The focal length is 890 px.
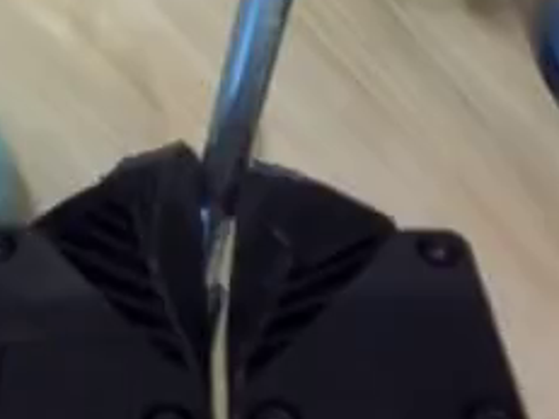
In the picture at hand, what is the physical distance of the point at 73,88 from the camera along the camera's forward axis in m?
0.384

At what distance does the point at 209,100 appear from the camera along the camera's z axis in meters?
0.396

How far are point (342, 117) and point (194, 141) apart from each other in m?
0.069

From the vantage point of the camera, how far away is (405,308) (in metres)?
0.148

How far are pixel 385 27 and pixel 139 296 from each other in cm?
29.0

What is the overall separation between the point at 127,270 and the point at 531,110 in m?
0.310

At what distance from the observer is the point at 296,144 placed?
402 millimetres

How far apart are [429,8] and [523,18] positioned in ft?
0.157

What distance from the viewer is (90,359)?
141mm

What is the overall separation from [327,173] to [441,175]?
5.4cm

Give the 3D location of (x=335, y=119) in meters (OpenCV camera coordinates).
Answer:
(0.025, -0.041, 0.407)

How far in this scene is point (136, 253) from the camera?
0.164m

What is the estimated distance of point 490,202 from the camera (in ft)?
1.370

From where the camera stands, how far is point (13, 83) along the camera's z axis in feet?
1.242

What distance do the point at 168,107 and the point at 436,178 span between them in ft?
0.417

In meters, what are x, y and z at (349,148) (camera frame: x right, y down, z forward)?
(0.031, -0.028, 0.407)

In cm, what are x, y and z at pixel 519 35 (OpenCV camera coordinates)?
(11.6, -8.5, 43.3)

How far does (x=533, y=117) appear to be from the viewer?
428mm
